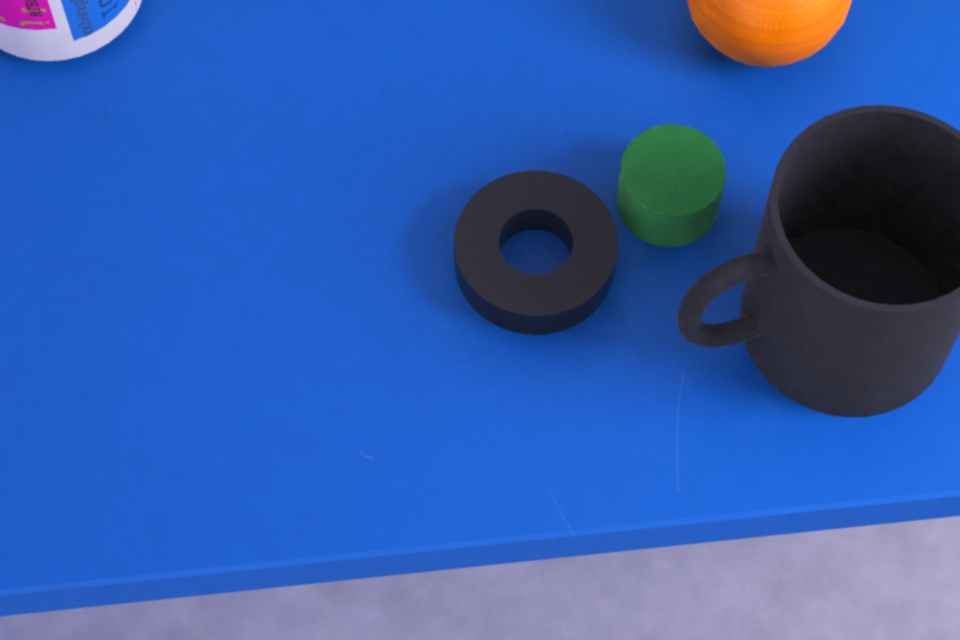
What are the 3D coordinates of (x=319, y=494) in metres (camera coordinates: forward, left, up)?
(0.860, 0.067, -0.072)

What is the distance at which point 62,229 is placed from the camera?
91.3cm

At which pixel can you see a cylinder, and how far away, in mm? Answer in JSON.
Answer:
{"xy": [670, 185], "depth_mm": 890}

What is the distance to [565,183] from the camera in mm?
902

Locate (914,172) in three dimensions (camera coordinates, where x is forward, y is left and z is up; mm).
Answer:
(854, -179, 61)

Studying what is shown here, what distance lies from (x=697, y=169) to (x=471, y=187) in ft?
0.335

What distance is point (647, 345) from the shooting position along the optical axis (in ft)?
2.919

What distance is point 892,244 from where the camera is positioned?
0.906 m

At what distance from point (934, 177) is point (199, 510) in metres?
0.332

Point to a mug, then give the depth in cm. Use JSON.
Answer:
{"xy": [864, 243], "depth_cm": 90.7}

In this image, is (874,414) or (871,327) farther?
(874,414)

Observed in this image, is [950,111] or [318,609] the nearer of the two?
[950,111]

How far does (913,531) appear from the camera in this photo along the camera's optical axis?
1848 millimetres

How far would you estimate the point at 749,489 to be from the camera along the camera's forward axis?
0.861m

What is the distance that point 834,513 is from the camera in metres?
0.865

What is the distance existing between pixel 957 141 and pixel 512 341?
205 millimetres

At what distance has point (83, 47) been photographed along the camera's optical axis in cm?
94.1

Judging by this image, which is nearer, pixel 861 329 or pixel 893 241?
pixel 861 329

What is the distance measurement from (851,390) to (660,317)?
0.302ft
